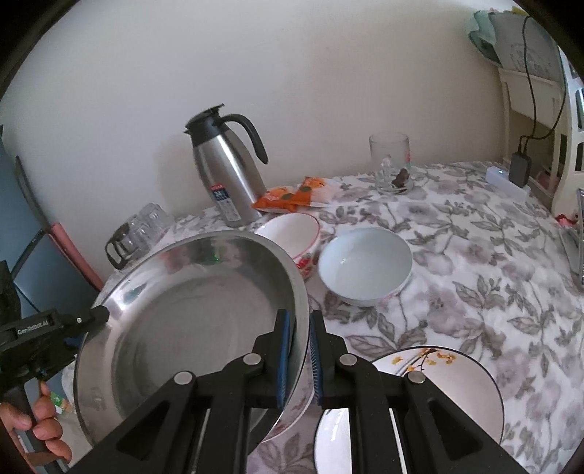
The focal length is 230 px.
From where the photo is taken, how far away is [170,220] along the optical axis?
25.83 inches

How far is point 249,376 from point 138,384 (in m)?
0.17

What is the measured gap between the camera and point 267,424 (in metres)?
0.08

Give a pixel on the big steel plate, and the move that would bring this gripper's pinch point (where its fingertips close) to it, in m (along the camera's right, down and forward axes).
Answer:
(190, 328), offset (-0.094, 0.026, 0.045)

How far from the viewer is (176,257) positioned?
214 mm

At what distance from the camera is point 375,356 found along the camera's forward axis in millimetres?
220

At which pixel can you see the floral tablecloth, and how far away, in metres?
(475, 255), 0.252 metres

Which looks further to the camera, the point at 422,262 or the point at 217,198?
the point at 217,198

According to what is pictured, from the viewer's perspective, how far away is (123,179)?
634 millimetres

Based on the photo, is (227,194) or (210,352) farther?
(227,194)

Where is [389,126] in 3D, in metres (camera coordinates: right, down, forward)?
(0.232, -0.324, 0.455)

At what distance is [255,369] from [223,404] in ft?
0.07

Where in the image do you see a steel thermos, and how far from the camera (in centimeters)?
[226,175], 43.1 centimeters

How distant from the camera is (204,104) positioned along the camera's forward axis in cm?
46.2

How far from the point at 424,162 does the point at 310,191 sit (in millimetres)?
340

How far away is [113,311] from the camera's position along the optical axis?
17.8cm

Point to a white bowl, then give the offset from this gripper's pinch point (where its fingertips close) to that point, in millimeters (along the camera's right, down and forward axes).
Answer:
(365, 266), offset (90, -24, 157)

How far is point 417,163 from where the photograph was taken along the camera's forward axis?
1.618ft

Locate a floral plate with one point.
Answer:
[292,412]

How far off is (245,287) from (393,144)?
35.5cm

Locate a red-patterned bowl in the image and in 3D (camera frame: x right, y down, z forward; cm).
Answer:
(292, 233), at (-0.6, -3.8, 36.9)

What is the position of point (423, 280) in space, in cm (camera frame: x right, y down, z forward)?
(16.8, 3.2, 26.2)

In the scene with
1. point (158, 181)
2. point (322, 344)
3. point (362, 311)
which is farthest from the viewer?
point (158, 181)
